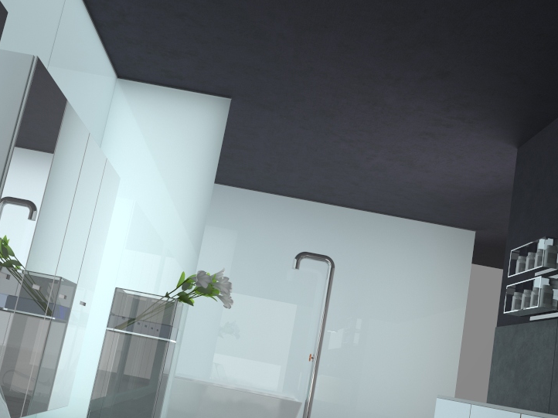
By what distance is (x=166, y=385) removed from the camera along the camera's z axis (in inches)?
255

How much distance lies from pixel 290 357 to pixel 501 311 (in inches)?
172

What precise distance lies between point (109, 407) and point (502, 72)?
443 cm

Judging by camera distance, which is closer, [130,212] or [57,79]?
[57,79]

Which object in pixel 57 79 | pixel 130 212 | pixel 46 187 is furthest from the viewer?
pixel 130 212

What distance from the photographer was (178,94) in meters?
7.42

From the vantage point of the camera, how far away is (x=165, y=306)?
613 centimetres

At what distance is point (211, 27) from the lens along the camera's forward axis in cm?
595

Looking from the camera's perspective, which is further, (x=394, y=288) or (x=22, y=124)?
(x=394, y=288)

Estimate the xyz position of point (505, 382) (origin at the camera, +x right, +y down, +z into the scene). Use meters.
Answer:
(2.12, 1.63, 6.45)

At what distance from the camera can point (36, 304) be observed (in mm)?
4787

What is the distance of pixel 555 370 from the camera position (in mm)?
5493

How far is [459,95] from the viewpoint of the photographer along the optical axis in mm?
6426

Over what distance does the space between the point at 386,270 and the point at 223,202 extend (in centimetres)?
284

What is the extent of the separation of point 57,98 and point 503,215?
24.2 ft

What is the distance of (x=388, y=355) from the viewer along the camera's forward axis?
35.1 feet

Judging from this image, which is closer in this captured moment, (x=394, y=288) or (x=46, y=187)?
(x=46, y=187)

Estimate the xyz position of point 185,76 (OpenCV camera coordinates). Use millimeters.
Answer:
(-963, -1370, 7086)

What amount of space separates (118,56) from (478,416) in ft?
15.5

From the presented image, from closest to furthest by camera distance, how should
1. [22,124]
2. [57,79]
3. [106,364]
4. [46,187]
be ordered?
[22,124]
[46,187]
[57,79]
[106,364]

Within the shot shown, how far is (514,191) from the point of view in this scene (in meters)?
7.31

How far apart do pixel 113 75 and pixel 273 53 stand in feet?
6.58

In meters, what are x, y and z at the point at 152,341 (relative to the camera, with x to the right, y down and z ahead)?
(-1.13, 1.19, 6.06)
